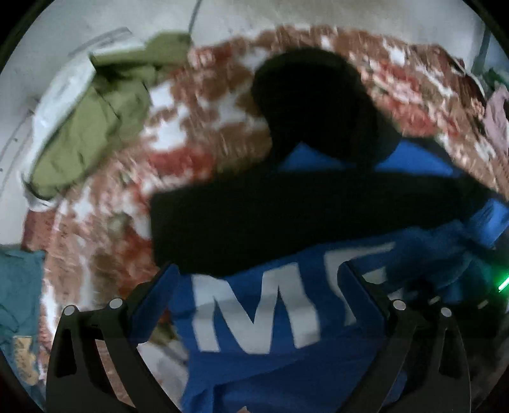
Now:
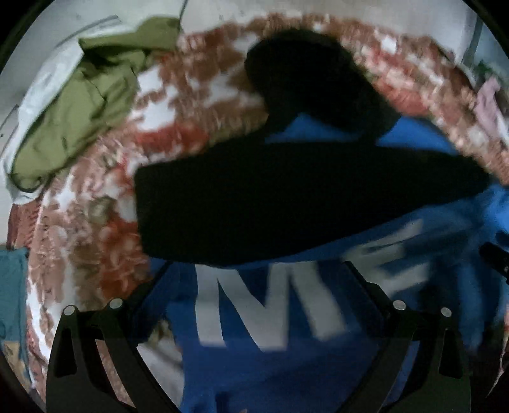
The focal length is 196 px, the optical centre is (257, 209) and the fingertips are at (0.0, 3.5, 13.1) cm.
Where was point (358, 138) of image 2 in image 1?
[357, 165]
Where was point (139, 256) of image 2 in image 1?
[154, 270]
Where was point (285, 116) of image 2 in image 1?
[287, 144]
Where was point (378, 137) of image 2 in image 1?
[377, 162]
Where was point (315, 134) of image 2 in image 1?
[314, 163]
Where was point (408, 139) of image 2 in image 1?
[407, 164]
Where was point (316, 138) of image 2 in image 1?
[315, 167]
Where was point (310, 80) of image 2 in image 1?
[313, 107]
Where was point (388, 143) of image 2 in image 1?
[386, 169]
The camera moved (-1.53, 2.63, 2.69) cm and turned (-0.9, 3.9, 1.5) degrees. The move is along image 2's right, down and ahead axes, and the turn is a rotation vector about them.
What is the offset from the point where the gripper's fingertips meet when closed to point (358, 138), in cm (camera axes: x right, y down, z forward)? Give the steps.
In image 1: (357, 165)
Lens distortion: too large to triangulate
Depth by eye ≈ 20.1 cm
Right of the camera ≈ 12.0 cm
Down from the camera ≈ -8.5 cm
From the fingertips = (right, down, depth) - fingertips = (12.0, -8.5, 20.1) - (0.0, 3.5, 13.1) = (12.0, -12.0, 7.0) cm
Between the fingers? no
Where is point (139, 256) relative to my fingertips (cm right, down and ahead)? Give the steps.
In image 1: (154, 270)
Lens distortion: too large to triangulate
Depth by eye ≈ 18.8 cm
Right of the camera ≈ -13.4 cm
Down from the camera ≈ 5.3 cm
From the fingertips = (right, down, depth) - fingertips = (-13.4, 5.3, 18.8) - (0.0, 3.5, 13.1) = (-13.4, 1.8, 5.7) cm
Between the fingers? no
